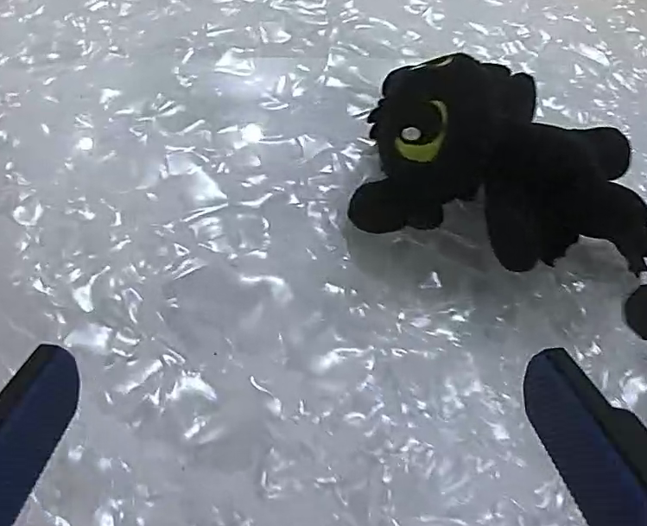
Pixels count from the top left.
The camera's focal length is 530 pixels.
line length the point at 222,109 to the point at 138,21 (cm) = 7.4
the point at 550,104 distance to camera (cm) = 27.1
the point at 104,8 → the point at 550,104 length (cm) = 25.3
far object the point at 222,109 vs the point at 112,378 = point at 222,109
